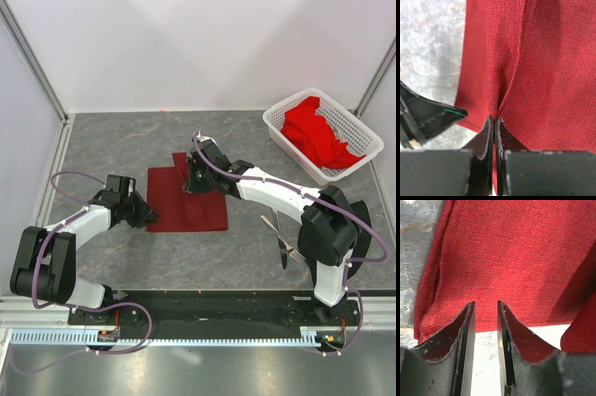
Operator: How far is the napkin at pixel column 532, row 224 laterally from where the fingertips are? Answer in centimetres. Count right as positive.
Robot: +3.3
